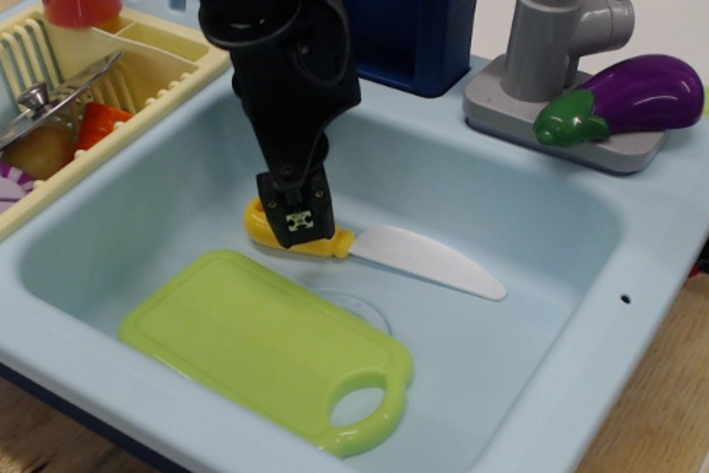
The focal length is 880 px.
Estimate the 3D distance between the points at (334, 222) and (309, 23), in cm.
9.6
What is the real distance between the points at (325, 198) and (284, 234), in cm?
3.1
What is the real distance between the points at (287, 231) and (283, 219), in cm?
2.2
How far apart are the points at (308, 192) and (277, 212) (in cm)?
1.7
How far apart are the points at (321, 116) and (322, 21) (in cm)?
4.4
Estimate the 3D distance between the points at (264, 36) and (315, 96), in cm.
4.1
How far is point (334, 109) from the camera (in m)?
0.360
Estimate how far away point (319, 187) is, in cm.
36.3
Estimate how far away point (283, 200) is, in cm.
36.7
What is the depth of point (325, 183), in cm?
36.3
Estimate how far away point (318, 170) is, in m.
0.364
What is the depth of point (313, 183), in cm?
36.1
